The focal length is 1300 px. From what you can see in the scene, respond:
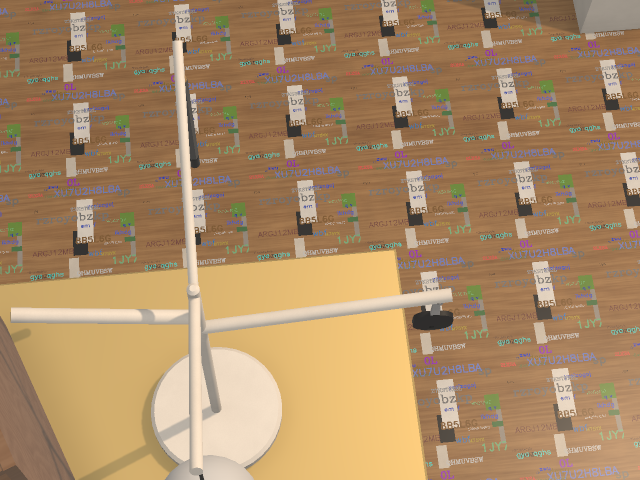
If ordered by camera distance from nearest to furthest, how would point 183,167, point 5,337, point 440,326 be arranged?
point 183,167, point 440,326, point 5,337

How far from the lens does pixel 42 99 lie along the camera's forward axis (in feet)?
7.00

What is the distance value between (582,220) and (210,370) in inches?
48.52

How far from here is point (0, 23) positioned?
218.9 centimetres

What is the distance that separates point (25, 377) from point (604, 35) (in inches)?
57.63

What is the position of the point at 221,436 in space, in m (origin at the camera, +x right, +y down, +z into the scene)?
(-0.079, 0.157, 1.034)

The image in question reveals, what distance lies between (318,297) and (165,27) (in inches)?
47.09

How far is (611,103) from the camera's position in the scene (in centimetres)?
214.8

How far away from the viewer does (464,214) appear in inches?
81.20

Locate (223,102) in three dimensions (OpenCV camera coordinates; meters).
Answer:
(-0.159, -0.227, 2.136)

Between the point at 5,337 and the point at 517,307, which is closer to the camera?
the point at 5,337

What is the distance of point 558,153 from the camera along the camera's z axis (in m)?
2.11

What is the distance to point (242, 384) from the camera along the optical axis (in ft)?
3.45

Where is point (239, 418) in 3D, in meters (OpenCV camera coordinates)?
(-0.065, 0.143, 1.040)

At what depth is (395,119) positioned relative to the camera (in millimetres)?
2129

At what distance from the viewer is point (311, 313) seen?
33.64 inches

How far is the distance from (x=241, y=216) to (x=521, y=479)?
592 millimetres

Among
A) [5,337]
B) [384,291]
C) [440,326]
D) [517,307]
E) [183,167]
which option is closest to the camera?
[183,167]

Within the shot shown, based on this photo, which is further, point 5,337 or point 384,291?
point 384,291

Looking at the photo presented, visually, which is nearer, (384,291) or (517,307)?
(384,291)

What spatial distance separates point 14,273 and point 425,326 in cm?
123.6

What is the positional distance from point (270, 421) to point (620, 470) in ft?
3.30

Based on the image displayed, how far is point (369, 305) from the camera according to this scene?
85.0 cm
